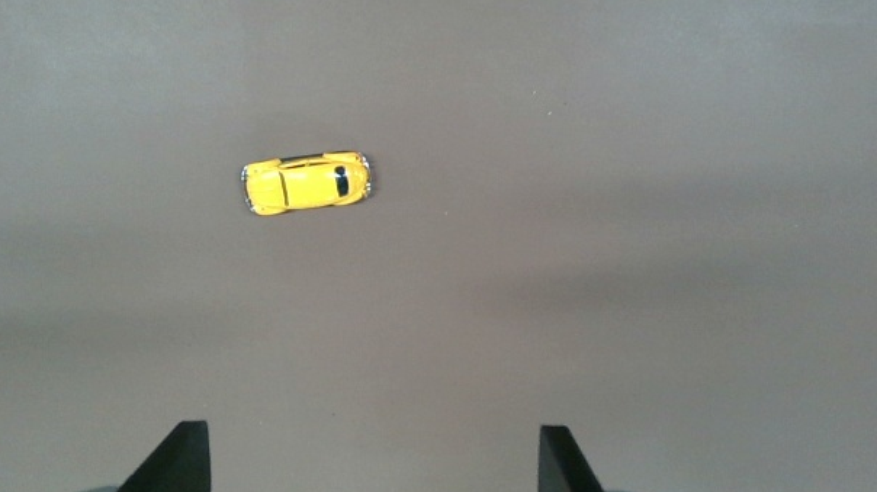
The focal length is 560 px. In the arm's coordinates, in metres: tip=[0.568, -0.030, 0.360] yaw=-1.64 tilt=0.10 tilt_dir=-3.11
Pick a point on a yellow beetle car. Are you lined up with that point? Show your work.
Yellow beetle car: at (317, 180)
Where the gripper would land: (395, 212)
Offset right in the image ≈ -0.065 m
Offset up in the image ≈ 0.035 m
Image right, in the arm's axes = (cos(yaw), sin(yaw)) = (cos(-1.64), sin(-1.64)) = (-0.069, -0.998)
Image up, in the arm's axes = (-sin(yaw), cos(yaw)) = (0.998, -0.069)
Move = offset right × image right + offset up × image up = -0.065 × (-0.069, -0.998) + 0.035 × (0.998, -0.069) = (0.039, 0.062) m
Target = tip + move = (0.568, -0.030) + (0.039, 0.062) = (0.607, 0.032) m
Distance to move = √(0.039² + 0.062²) = 0.073 m
Lined up (within 0.02 m)? 0.073 ≥ 0.02, so no
